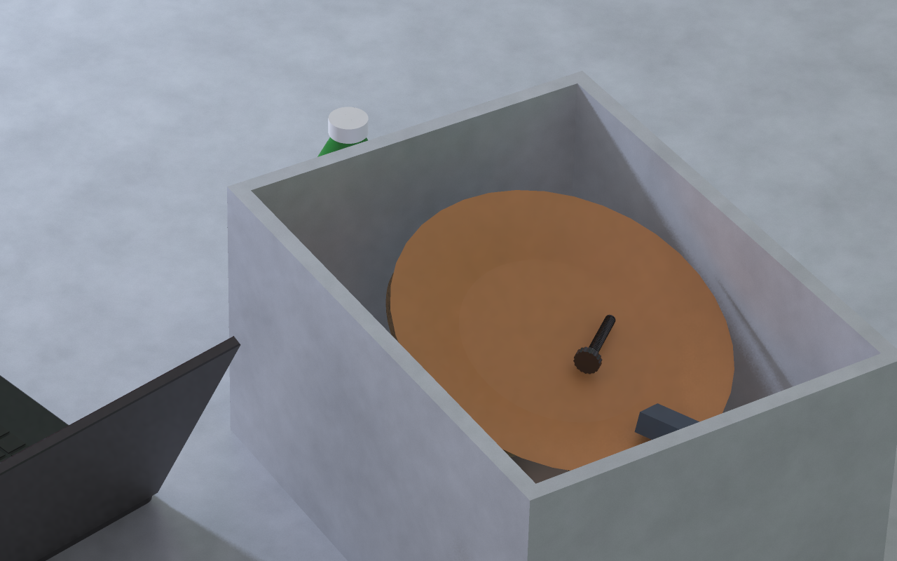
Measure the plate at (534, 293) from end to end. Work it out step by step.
Physical span ≈ 20.3 cm
Endpoints: (450, 206), (646, 408)
Span in the image = sqrt((646 - 450)^2 + (408 - 206)^2) = 281 px
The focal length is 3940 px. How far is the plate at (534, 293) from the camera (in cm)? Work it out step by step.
Depth = focal length * physical span / span in the image = 3940 * 20.3 / 281 = 284.6 cm
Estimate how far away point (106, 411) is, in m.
2.618
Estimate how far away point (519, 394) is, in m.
2.711
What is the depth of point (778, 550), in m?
2.685
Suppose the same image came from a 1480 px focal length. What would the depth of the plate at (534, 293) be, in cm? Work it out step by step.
Depth = focal length * physical span / span in the image = 1480 * 20.3 / 281 = 106.9 cm
